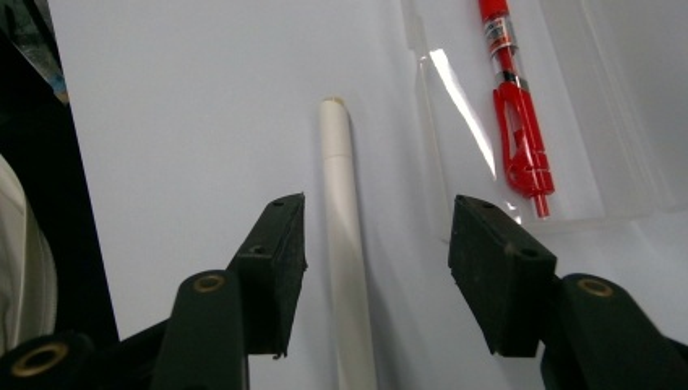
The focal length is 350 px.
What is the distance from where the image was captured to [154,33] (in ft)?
0.599

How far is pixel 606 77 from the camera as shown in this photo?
0.159 m

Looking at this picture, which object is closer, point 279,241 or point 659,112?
point 279,241

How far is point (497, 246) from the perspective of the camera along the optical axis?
0.245 feet

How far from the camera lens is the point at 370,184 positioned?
0.493ft

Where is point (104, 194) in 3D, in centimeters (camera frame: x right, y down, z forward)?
(-10.7, 0.0, 15.7)

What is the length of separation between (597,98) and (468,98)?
0.057m

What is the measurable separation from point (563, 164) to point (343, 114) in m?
0.095

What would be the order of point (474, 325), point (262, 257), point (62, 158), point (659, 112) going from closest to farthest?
1. point (262, 257)
2. point (474, 325)
3. point (659, 112)
4. point (62, 158)

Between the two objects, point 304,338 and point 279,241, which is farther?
point 304,338

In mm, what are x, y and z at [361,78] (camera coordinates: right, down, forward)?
(8, -55, 166)

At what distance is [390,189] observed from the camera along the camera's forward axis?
14.9 cm

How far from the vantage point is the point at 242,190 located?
0.503ft

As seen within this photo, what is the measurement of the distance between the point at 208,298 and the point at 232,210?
3.61 inches

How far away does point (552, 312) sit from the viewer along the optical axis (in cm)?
6.7

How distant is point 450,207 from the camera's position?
0.145 m

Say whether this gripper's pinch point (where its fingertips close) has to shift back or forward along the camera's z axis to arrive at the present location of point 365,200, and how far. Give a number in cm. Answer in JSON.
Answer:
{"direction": "forward", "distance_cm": 3.6}

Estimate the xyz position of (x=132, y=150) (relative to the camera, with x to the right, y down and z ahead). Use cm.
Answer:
(-9.8, -2.1, 16.3)

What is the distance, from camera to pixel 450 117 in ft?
0.516

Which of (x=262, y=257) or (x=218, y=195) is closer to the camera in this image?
(x=262, y=257)

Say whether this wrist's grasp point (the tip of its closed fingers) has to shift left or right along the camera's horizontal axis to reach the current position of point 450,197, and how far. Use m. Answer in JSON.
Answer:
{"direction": "right", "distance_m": 0.035}

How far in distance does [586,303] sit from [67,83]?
228 mm

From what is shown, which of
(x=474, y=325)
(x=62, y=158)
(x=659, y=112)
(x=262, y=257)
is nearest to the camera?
(x=262, y=257)

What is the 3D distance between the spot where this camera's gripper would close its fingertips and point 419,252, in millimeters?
39

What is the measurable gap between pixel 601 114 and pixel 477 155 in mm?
58

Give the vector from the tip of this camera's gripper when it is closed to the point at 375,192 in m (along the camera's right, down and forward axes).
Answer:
(0.005, -0.007, 0.037)

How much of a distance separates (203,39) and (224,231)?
102mm
